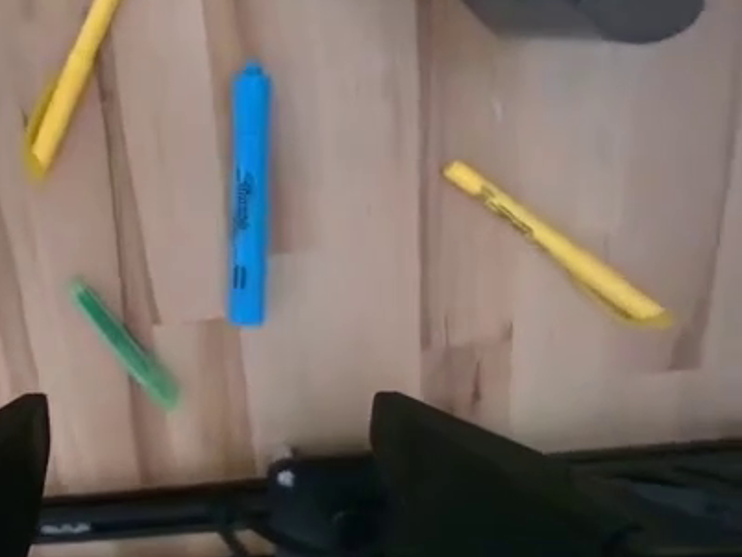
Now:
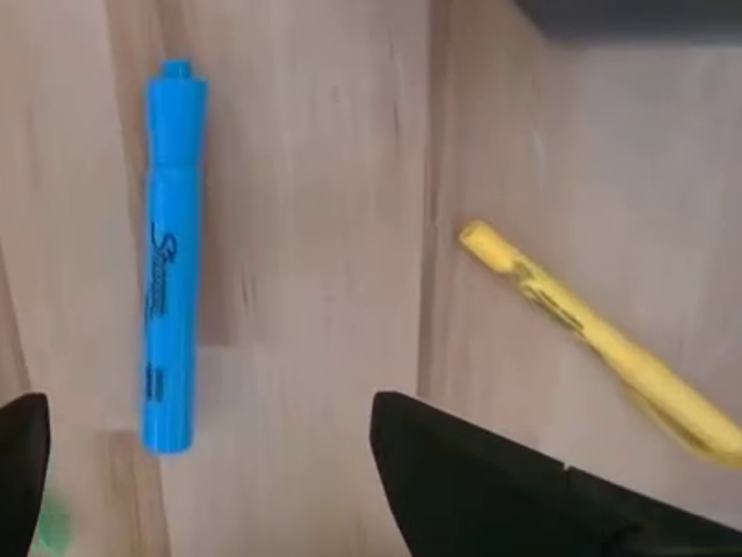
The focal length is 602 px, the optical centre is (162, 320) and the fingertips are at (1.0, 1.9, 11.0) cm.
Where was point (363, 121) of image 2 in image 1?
[375, 94]
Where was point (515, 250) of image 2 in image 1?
[482, 178]
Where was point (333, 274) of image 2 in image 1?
[358, 199]
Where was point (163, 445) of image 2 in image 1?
[245, 319]
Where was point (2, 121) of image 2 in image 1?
[137, 105]
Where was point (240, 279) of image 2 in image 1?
[297, 205]
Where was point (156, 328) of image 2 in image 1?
[240, 238]
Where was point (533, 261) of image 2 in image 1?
[495, 185]
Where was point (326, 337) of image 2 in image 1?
[356, 244]
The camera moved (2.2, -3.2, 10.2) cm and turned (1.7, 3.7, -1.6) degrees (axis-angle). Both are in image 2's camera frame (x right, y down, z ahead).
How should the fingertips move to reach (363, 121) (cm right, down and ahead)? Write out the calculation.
In image 1: (375, 94)
Lens distortion: small, but there's too little parallax to triangulate reliably
Depth ≈ 18.2 cm
Right of the camera = (x - centre x) · depth / focal length = (363 - 162) · 18.2 / 602 = 6.1 cm
Down from the camera = (y - centre y) · depth / focal length = (121 - 320) · 18.2 / 602 = -6.0 cm
From the fingertips = (right, down, depth) - fingertips = (6.1, -6.0, 18.2) - (1.0, 1.9, 11.0) = (5.1, -7.9, 7.2) cm
If I closed now, would that point be between the fingertips? no
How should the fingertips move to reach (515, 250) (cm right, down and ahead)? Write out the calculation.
In image 1: (482, 178)
Lens distortion: small
Without the rotation = (482, 178) rotated by (-1.7, -3.7, 1.6) degrees = (435, 209)
Shift in x = 435 - 515 = -80 px
Pixels from centre = 435 - 162 = 273 px
Depth = (focal length · move right - pixels from centre · move ahead) / shift = (602 · 2.2 - 273 · 10.2) / (-80) = (1324.4 - 2784.6) / (-80) = -1460.2 / (-80) = 18.3 cm
Right of the camera = (x - centre x) · depth / focal length = (515 - 162) · 18.3 / 602 = 10.7 cm
Down from the camera = (y - centre y) · depth / focal length = (250 - 320) · 18.3 / 602 = -2.1 cm
From the fingertips = (right, down, depth) - fingertips = (10.7, -2.1, 18.3) - (1.0, 1.9, 11.0) = (9.7, -4.0, 7.3) cm
If I closed now, would that point be between the fingertips? no
